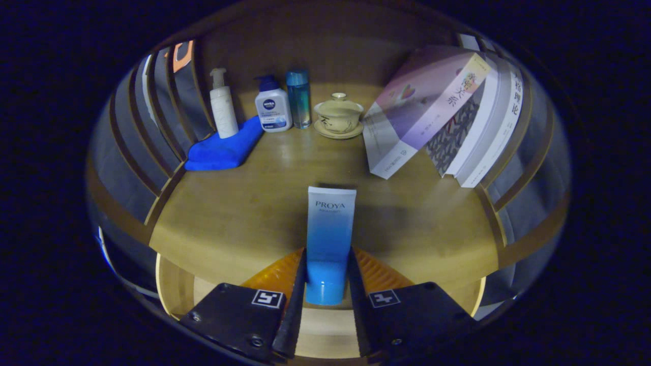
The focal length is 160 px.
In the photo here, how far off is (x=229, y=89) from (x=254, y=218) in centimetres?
27.9

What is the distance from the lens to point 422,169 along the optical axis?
0.210m

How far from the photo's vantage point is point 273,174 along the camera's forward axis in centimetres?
21.0

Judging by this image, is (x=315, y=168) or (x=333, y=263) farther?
(x=315, y=168)

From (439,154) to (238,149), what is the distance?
0.319 metres

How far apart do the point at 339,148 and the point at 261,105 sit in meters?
0.161

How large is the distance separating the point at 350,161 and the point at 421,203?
0.376ft

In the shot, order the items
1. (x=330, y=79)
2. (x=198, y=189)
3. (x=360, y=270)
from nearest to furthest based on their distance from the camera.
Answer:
(x=360, y=270) → (x=198, y=189) → (x=330, y=79)

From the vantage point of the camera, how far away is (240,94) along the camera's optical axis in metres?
0.242

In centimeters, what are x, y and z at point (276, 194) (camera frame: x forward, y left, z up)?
(18.6, 6.3, -1.2)

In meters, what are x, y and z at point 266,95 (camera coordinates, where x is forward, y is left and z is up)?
(0.214, 0.105, 0.169)

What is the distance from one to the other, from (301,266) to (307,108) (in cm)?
28.2

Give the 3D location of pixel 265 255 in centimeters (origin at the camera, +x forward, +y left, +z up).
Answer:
(13.2, 6.1, -7.6)

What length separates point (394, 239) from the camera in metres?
0.142

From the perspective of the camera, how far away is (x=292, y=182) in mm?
198

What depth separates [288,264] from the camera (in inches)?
4.09

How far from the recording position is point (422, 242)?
136 mm

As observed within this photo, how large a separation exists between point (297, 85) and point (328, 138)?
120 mm

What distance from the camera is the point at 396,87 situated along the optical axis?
184 mm

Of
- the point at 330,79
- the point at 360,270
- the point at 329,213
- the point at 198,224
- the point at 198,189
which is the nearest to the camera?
the point at 360,270

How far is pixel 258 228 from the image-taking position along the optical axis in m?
0.153

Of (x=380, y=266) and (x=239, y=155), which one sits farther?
(x=239, y=155)

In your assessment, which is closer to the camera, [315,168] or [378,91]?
[315,168]
